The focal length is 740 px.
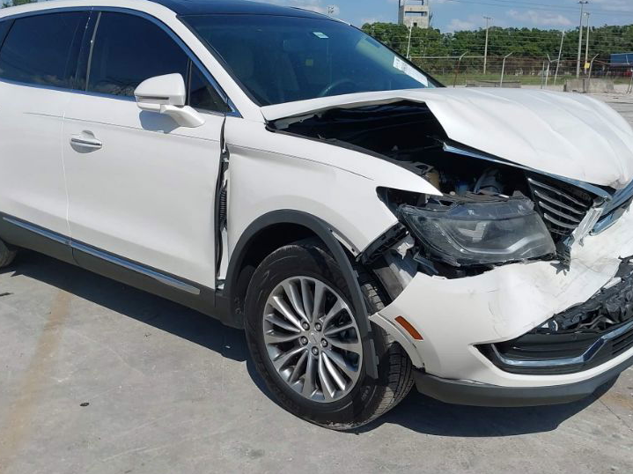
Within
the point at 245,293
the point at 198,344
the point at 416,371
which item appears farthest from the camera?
the point at 198,344

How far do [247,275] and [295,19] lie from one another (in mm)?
1772

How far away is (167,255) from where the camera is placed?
149 inches

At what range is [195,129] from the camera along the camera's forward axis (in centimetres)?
354

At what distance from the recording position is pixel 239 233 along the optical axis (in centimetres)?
342

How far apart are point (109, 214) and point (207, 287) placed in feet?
2.73

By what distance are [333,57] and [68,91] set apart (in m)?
1.56

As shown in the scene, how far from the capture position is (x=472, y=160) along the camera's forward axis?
3.25 meters

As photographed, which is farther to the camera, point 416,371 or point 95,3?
point 95,3

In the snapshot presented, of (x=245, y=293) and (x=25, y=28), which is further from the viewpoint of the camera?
(x=25, y=28)

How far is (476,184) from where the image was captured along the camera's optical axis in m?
3.16

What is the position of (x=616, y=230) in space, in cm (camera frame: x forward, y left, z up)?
(341, -139, 3)

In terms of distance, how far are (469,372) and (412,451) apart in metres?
0.59

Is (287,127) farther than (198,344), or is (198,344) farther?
(198,344)

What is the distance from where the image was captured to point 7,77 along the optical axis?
4.81 m

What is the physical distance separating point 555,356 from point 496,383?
26 cm

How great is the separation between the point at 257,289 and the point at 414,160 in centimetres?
92

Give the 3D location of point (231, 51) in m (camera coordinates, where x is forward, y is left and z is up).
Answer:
(3.78, 0.43, 0.95)

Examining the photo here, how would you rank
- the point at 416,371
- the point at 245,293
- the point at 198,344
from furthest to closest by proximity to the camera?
the point at 198,344 → the point at 245,293 → the point at 416,371

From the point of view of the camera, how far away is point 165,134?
3682 millimetres

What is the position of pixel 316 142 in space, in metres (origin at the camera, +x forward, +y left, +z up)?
(3.12, 0.00, 0.40)

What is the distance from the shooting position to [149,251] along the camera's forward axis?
3.88m

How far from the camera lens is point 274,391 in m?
3.48
